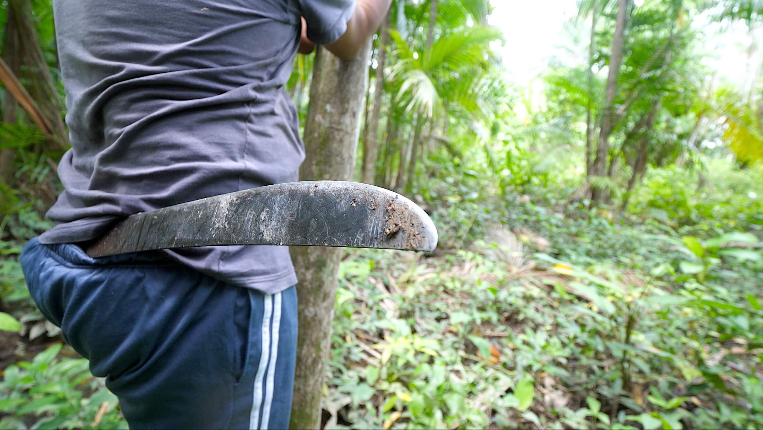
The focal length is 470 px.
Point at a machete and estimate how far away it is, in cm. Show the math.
Pixel: (279, 220)
Opposite edges: (87, 251), (426, 214)
Size in pixels = √((426 − 87)² + (251 − 214)²) = 341 px
True size ≈ 38.0 cm
Distance from the camera = focal length × true size / size in pixels = 470 × 38.0 / 341 = 52.4 cm
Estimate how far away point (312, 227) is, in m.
0.513
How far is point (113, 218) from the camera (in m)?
0.636
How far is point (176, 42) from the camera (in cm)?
63.6
